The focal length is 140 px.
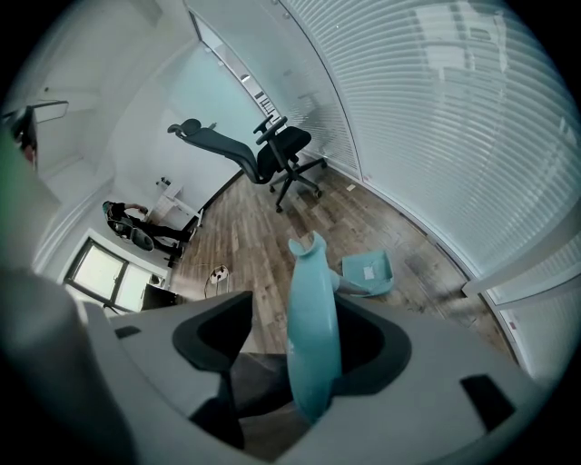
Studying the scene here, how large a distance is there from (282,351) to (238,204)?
1.81 meters

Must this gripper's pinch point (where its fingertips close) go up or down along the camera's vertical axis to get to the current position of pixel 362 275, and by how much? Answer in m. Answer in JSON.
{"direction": "down", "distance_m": 0.199}

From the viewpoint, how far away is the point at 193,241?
2217 millimetres

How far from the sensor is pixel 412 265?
21.19 inches

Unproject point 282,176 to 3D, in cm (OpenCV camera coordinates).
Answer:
(-8.4, -53.7, 137.7)

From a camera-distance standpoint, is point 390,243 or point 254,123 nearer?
point 390,243

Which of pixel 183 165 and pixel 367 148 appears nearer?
pixel 367 148

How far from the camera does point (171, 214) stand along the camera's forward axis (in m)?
2.43

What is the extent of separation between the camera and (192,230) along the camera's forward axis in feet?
8.20

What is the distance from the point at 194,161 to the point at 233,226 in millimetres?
1661

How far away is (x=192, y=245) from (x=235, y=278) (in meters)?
1.64

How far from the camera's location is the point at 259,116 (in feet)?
6.51

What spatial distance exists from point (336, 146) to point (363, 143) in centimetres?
33.3

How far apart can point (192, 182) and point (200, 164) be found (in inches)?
14.96

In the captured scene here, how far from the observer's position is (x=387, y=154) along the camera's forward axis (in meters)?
0.55

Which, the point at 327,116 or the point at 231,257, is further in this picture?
the point at 231,257

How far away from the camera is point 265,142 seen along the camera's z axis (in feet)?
7.54

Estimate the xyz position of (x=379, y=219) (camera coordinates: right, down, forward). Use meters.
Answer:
(0.547, -0.053, 0.753)

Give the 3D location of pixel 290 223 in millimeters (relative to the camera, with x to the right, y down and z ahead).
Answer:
(-7, -35, 1152)

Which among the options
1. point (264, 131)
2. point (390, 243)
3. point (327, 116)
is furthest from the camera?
point (264, 131)

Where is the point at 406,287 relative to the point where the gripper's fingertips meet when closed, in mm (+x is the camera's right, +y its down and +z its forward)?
(562, 234, 405)

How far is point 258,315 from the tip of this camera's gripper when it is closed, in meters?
0.95

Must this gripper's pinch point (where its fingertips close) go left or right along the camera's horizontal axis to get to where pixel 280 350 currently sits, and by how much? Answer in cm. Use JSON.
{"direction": "left", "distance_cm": 5.7}

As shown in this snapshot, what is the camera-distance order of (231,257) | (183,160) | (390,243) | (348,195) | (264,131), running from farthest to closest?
(183,160), (231,257), (264,131), (348,195), (390,243)

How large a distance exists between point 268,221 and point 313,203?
1.572 ft

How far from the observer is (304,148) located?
1584 millimetres

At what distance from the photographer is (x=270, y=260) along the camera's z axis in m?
1.06
